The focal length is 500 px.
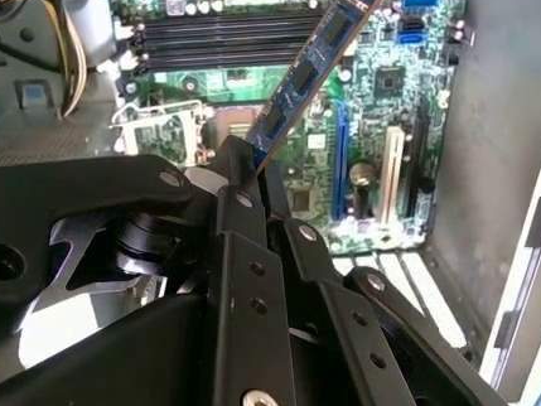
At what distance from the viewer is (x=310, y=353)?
0.088m

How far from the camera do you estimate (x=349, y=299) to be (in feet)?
0.325

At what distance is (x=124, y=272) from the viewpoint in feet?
0.344

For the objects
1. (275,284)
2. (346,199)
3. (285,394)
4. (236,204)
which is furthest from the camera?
(346,199)

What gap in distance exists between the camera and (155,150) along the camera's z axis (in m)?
0.385

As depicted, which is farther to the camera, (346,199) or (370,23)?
(346,199)

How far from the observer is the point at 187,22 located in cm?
33.0

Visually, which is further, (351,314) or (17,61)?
(17,61)

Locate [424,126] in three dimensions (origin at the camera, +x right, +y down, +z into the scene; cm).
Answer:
(11.7, -5.9, 39.0)

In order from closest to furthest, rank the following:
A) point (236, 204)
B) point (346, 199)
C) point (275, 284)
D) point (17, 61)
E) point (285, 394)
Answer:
point (285, 394), point (275, 284), point (236, 204), point (17, 61), point (346, 199)

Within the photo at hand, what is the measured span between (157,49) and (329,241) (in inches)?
8.70

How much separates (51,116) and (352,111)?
0.225 meters

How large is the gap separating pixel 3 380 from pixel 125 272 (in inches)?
1.69

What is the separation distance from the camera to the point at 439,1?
346 millimetres

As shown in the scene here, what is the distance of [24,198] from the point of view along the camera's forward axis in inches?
3.14

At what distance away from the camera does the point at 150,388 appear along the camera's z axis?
0.066 metres

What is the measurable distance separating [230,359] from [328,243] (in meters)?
0.384

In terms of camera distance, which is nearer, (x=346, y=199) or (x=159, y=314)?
(x=159, y=314)

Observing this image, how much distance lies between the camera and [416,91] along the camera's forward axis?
0.381 metres

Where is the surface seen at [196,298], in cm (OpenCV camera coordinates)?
(-1.3, 1.6, 8.6)

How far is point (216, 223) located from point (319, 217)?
329mm

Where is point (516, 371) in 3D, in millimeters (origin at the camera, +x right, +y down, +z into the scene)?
(148, 101, 317)

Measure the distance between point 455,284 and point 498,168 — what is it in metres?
0.116
